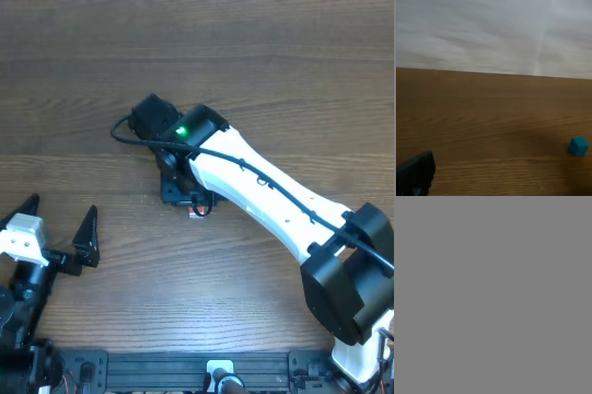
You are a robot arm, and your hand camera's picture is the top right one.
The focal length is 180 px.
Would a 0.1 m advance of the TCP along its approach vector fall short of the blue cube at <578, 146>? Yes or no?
yes
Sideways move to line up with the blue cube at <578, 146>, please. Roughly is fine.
11 cm to the right
